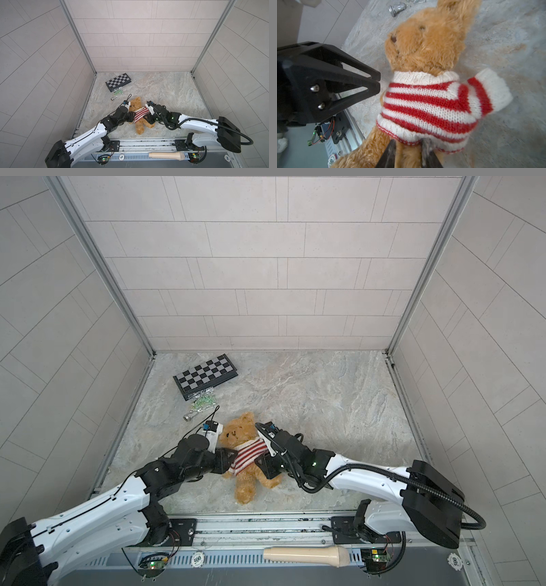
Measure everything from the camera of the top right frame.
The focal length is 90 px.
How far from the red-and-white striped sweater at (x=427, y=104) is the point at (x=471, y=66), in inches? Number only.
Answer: 5.6
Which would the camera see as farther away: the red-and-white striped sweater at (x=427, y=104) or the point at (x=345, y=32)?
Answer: point at (x=345, y=32)
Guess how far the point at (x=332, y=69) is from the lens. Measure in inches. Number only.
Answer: 3.6
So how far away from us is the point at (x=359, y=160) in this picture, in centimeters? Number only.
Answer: 10.6
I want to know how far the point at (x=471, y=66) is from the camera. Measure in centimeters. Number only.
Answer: 17.5
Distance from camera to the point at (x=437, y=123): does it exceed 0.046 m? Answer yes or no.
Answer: Yes
